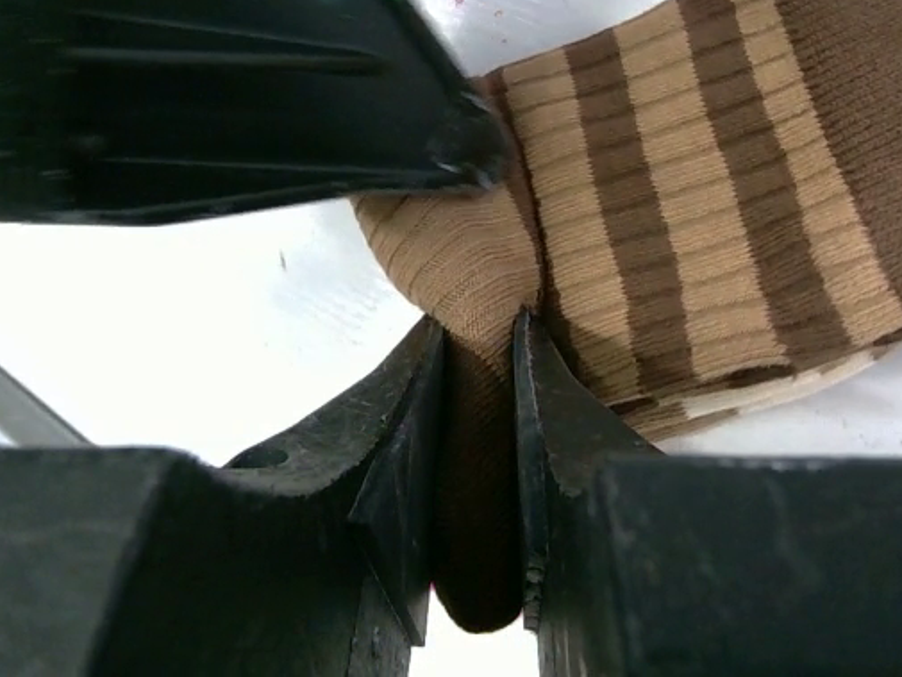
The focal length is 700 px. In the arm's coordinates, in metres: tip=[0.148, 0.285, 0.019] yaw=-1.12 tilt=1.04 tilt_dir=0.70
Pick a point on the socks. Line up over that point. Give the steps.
Socks: at (761, 124)
Spot straight below the gripper: (482, 331)
Error right in the picture ≈ 0.058 m
Error up in the picture ≈ 0.039 m
Picture right, in the arm's axes = (cos(yaw), sin(yaw)) = (cos(-1.12), sin(-1.12)) = (0.436, -0.900)
Picture up, in the arm's axes = (-sin(yaw), cos(yaw)) = (0.900, 0.436)
Move = error right · picture right + error up · picture up = 0.058 · (0.436, -0.900) + 0.039 · (0.900, 0.436) = (0.060, -0.035) m
New position = tip + move = (0.148, 0.285) + (0.060, -0.035) = (0.208, 0.250) m
Length of the move = √(0.060² + (-0.035)²) = 0.069 m
Already lined up (within 0.02 m)? 0.069 ≥ 0.02, so no
